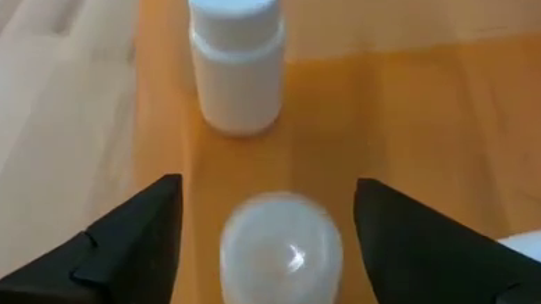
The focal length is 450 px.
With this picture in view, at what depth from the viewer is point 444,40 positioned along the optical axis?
0.255 metres

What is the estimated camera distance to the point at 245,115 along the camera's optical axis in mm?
203

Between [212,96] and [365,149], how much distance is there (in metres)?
0.075

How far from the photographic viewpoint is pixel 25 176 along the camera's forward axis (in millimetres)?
200

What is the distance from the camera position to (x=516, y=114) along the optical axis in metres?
0.226

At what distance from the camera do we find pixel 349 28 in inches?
9.52

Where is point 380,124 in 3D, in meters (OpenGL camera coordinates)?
(0.052, 0.014, -0.222)

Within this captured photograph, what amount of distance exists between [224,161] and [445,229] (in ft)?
0.446

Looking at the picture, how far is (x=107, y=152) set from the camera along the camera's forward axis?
0.686 ft

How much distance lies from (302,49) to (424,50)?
0.222 feet

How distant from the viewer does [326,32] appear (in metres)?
0.242

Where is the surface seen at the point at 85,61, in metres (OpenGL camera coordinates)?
(-0.105, 0.051, -0.245)

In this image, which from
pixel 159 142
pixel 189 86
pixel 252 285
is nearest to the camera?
pixel 252 285

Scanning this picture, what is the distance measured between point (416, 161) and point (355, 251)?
0.178 feet

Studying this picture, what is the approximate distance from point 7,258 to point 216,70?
0.377 ft

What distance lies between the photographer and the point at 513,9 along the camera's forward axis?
9.72 inches

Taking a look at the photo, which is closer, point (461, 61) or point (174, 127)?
point (174, 127)

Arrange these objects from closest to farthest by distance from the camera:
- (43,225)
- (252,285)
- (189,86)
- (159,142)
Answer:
(252,285)
(43,225)
(159,142)
(189,86)

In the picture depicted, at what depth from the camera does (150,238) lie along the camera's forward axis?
7.6cm

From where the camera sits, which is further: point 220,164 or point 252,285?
point 220,164

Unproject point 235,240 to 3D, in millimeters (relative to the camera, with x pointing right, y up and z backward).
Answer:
(-10, -24, -121)

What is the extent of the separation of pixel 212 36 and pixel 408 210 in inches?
4.18

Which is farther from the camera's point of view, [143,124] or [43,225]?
[143,124]
